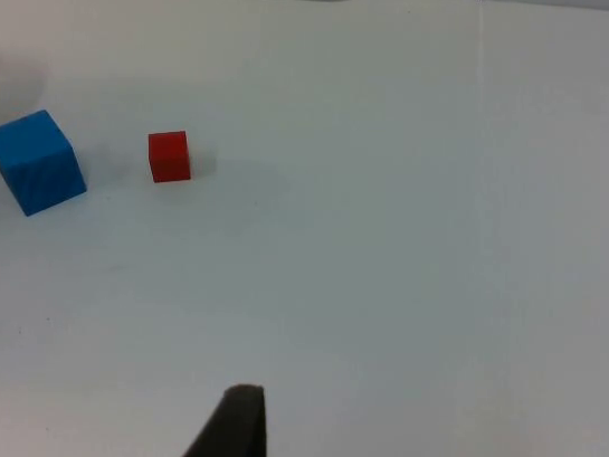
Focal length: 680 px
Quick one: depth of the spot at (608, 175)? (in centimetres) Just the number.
56.6
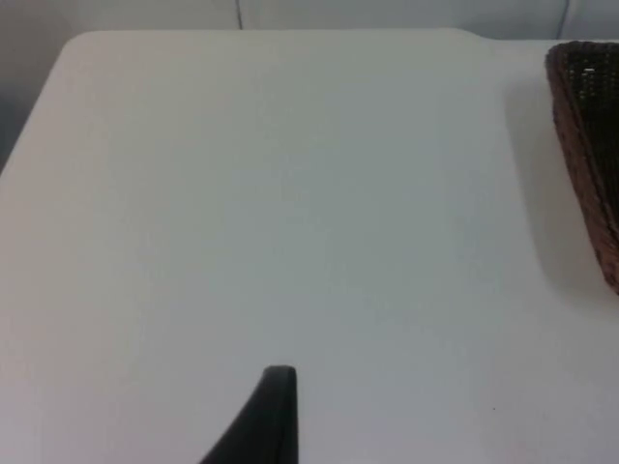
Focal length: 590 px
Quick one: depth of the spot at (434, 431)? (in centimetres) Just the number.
40.6
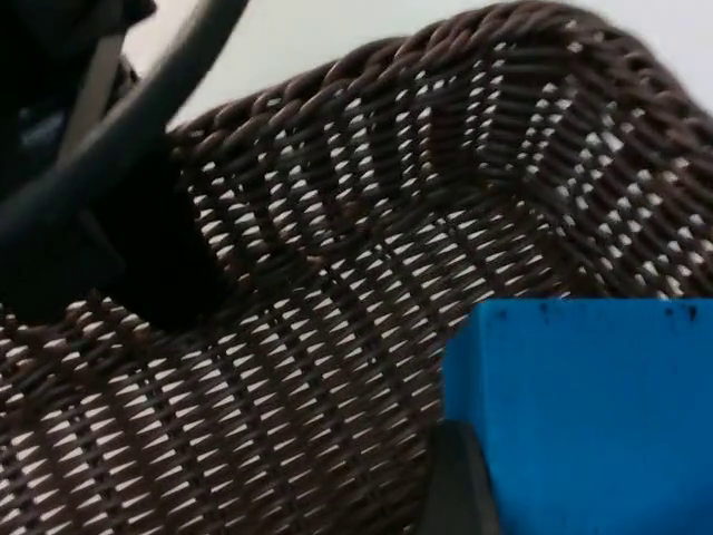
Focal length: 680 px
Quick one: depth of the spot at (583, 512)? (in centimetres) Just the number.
10.1
